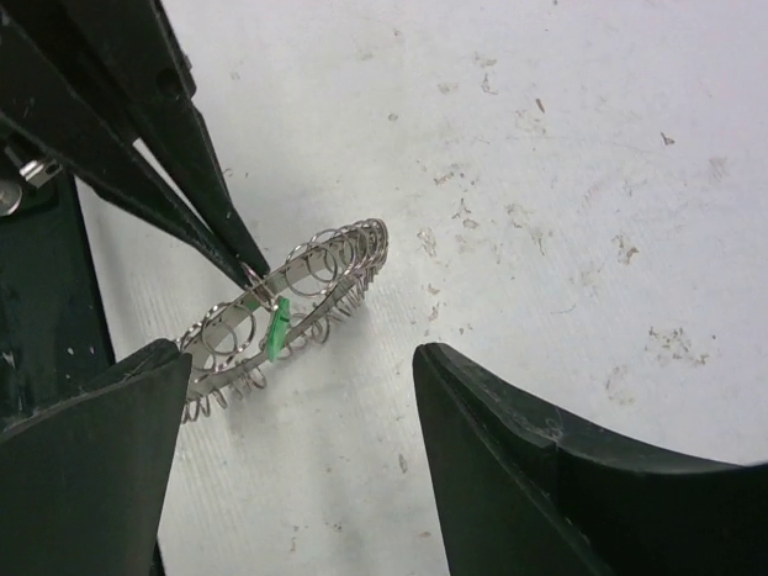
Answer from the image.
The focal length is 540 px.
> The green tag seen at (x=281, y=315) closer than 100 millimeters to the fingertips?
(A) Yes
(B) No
A
